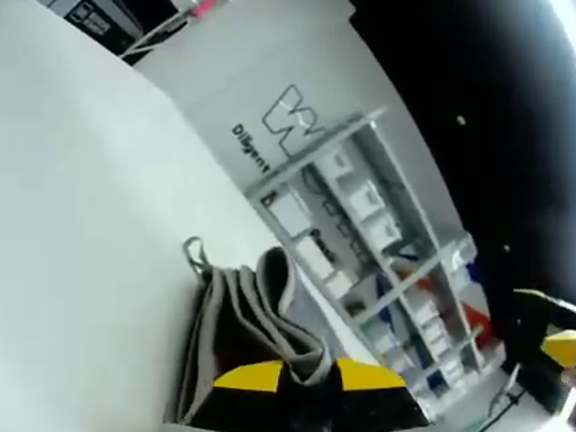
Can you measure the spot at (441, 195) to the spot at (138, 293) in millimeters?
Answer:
I'd say 4341 mm.
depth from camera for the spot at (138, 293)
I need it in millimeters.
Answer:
Approximately 160 mm.
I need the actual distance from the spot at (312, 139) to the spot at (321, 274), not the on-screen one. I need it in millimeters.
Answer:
Looks like 1602 mm.
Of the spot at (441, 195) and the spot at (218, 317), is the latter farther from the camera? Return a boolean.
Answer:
False
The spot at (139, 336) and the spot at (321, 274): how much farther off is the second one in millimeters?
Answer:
by 2682 mm
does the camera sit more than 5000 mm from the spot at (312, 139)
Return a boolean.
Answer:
False
